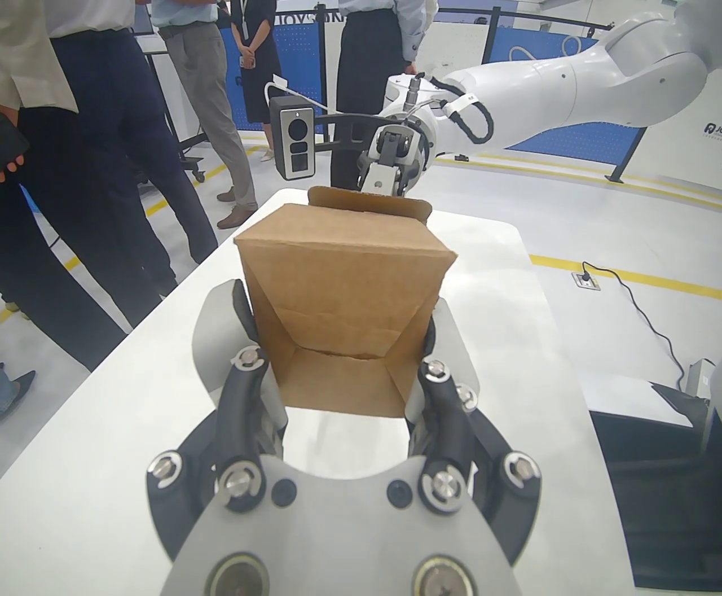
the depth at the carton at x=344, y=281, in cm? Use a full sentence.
From the lens, the carton at x=344, y=281 is about 9.0 cm away.
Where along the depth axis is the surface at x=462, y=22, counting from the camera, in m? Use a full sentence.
The surface at x=462, y=22 sits 2.006 m from the camera.
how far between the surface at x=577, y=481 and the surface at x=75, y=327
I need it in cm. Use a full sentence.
Measured point to point, the surface at x=577, y=481 and the surface at x=75, y=327 are 110.1 cm apart.
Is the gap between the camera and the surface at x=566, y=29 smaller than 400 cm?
Yes.
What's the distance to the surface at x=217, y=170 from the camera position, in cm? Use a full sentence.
The range from the camera to the surface at x=217, y=170 is 252.9 cm.
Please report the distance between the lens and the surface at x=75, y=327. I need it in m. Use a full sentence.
From the lens, the surface at x=75, y=327 is about 0.716 m away.
